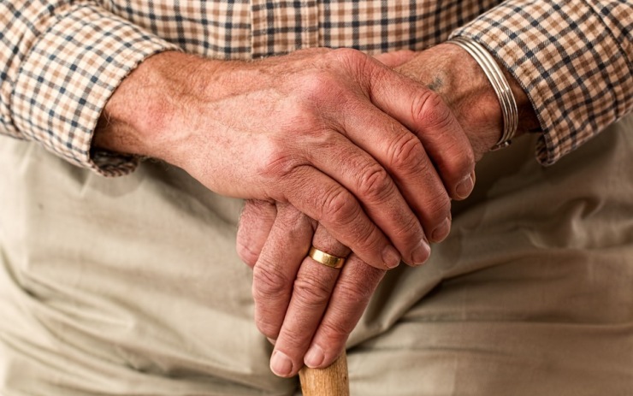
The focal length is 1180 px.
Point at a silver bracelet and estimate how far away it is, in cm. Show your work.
Position in the image: (497, 87)
Opposite edges: (470, 38), (513, 136)
Span in the image = sqrt((513 - 470)**2 + (136 - 38)**2) = 107 px
Real span ~ 6.1 cm
Distance from the camera = focal length * real span / span in the image = 1180 * 6.1 / 107 = 67.3 cm
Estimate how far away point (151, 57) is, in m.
0.70
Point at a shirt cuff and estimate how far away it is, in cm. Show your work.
Position in the image: (78, 83)
Opposite edges: (52, 151), (105, 11)
Span in the image = sqrt((105 - 52)**2 + (151 - 11)**2) = 150 px
Real span ~ 8.9 cm
Distance from the camera = focal length * real span / span in the image = 1180 * 8.9 / 150 = 70.0 cm
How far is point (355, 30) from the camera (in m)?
0.72
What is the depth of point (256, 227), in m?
0.69
